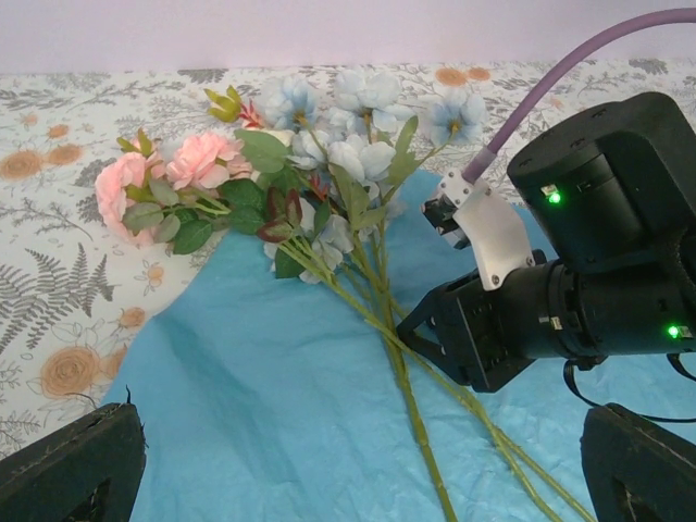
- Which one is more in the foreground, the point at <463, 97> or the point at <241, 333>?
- the point at <241, 333>
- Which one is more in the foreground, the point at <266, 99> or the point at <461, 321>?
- the point at <461, 321>
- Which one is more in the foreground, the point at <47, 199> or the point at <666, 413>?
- the point at <666, 413>
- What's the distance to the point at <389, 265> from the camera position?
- approx. 423 millimeters
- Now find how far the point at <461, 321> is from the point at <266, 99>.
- approx. 277 millimeters
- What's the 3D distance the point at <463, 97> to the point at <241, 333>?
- approx. 320 millimeters
